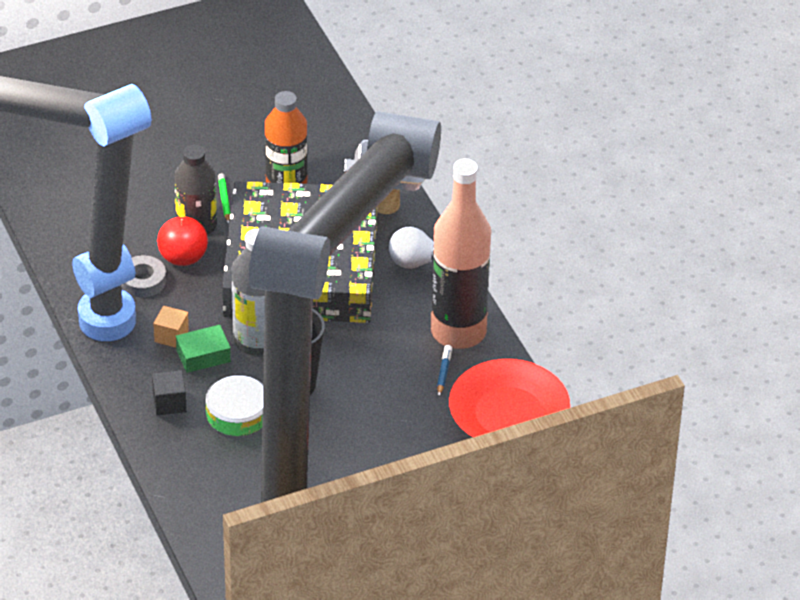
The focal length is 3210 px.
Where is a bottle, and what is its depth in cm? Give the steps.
Pixel: (196, 188)
Edges: (175, 190), (215, 189)
Apparent size = √((215 − 175)² + (190 − 189)²) = 40 px
Physical size ≈ 5.6 cm
Depth = focal length × physical size / apparent size = 3210 × 5.6 / 40 = 449.4 cm
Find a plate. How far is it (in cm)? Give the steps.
Pixel: (505, 395)
Edges: (450, 408), (556, 376)
Apparent size = √((556 − 450)² + (408 − 376)²) = 111 px
Physical size ≈ 15.5 cm
Depth = focal length × physical size / apparent size = 3210 × 15.5 / 111 = 448.2 cm
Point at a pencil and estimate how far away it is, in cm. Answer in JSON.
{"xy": [224, 196], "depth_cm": 457.6}
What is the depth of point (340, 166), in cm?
463.7
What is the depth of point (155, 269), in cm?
445.3
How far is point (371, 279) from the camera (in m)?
4.39
